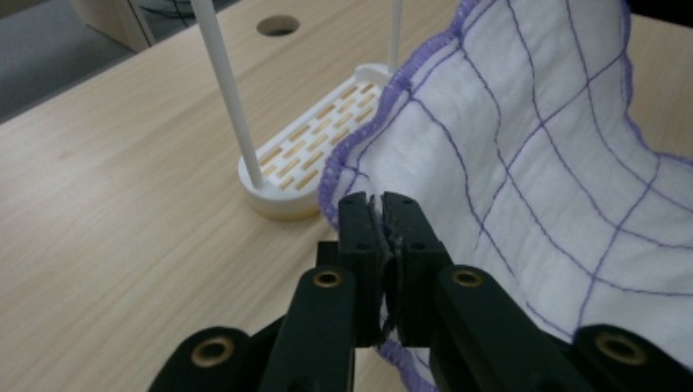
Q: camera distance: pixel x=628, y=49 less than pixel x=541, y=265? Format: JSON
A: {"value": false}
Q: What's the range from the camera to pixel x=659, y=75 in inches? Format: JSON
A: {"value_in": 13.0}
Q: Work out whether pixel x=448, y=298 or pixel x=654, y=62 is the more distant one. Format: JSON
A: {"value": "pixel x=654, y=62"}
